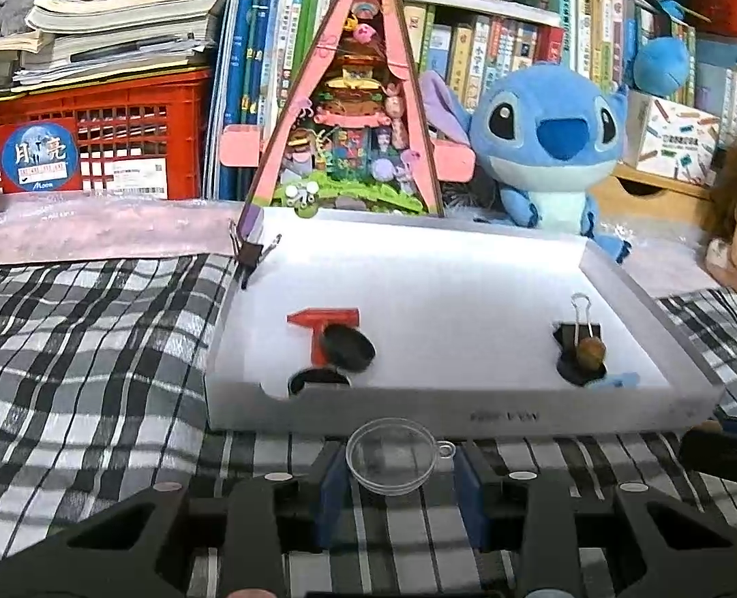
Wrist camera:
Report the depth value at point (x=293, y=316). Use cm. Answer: around 32.1 cm
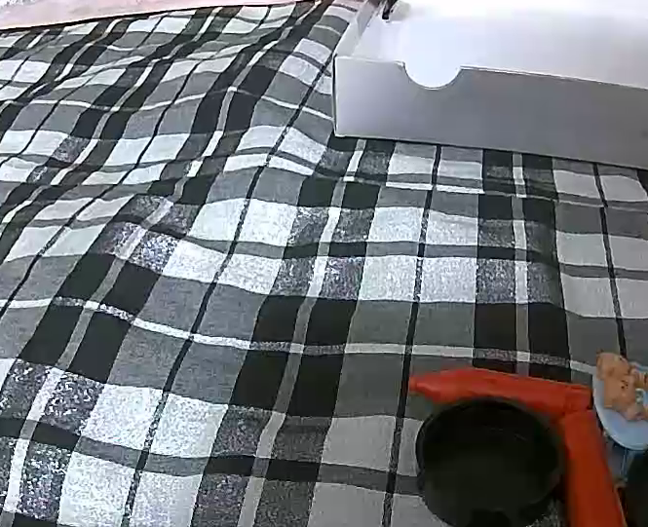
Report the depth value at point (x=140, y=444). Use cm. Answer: around 17.2 cm
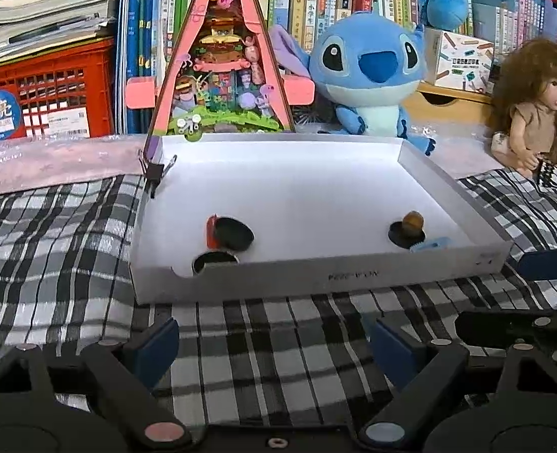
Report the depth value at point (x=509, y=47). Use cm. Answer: around 53.4 cm
